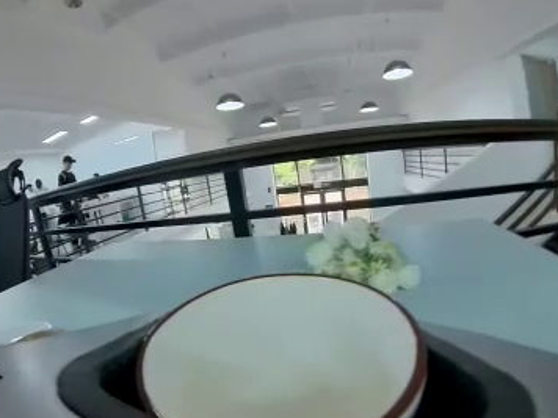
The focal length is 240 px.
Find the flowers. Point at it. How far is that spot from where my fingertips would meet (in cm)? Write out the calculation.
Where the fingertips would meet: pixel (268, 317), depth ~ 10.7 cm
Flowers: pixel (362, 257), depth ~ 32.1 cm
Forward = object depth - fingertip depth = 32.1 - 10.7 = 21.4 cm
Right of the fingertips ~ 11.9 cm
Down from the fingertips ~ 1.9 cm
Straight-line distance = sqrt(forward**2 + right**2 + down**2) = sqrt(21.4**2 + 11.9**2 + 1.9**2) = 24.6 cm
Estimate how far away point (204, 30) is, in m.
3.54
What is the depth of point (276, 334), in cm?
8.4
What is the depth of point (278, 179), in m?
7.10
